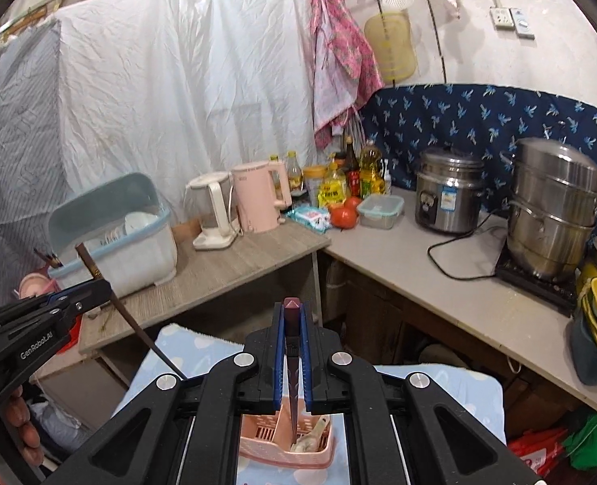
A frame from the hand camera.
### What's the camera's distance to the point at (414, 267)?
62.2 cm

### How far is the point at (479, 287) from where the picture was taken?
50.1 cm

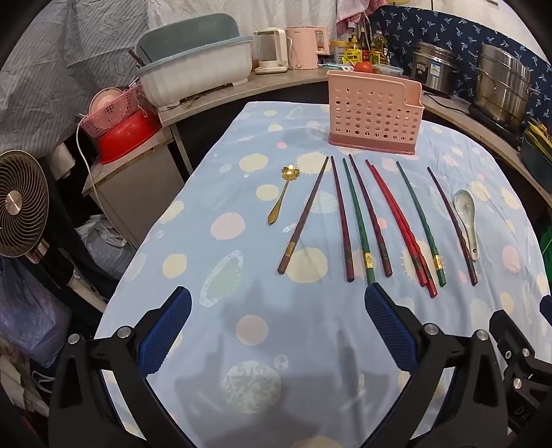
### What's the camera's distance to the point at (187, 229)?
27.4 cm

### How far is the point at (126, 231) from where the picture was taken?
66.6 cm

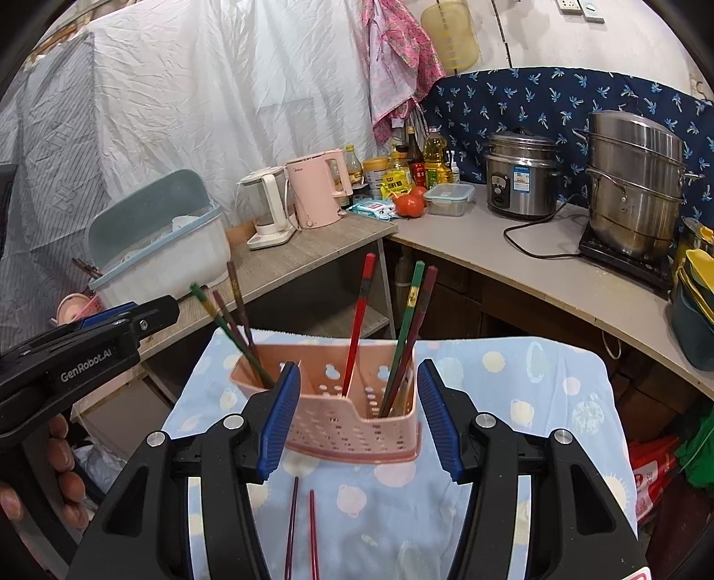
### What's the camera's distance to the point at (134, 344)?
8.6 cm

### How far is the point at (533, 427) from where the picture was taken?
26.6 cm

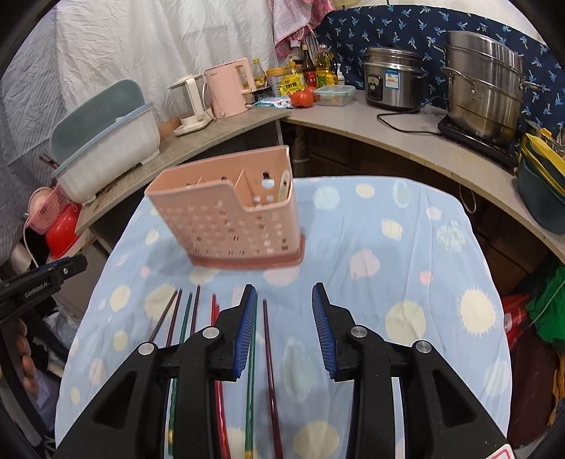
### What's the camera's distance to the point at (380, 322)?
21.5 cm

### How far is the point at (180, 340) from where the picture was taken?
24.3 cm

